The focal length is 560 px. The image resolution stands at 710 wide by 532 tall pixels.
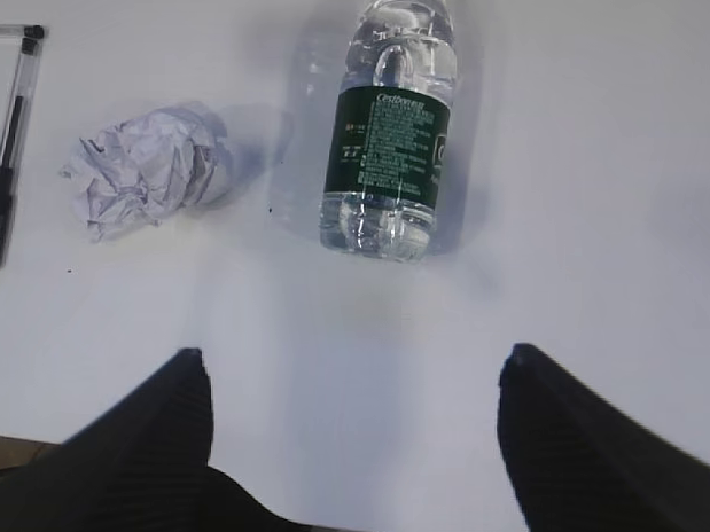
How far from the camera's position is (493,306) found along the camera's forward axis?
1.040 ft

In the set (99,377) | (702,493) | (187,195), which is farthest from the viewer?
(99,377)

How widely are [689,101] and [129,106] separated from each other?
12.88 inches

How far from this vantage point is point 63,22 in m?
0.36

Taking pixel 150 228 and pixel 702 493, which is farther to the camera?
pixel 150 228

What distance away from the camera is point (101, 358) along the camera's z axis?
34.2 centimetres

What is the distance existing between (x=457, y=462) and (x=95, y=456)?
267mm

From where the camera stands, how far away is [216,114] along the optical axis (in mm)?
342

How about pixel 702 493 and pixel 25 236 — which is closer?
pixel 702 493

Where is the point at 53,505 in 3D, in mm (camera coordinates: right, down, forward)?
(-35, 28, 68)

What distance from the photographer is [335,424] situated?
325mm

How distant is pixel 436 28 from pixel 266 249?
15.4 cm

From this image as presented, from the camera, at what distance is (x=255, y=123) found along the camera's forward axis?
33.9cm

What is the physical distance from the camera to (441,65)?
281 millimetres

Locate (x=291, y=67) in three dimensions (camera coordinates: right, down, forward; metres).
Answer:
(-0.038, -0.121, 0.337)

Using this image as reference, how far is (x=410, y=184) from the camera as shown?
27.2cm

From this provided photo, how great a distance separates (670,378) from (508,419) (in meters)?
0.24
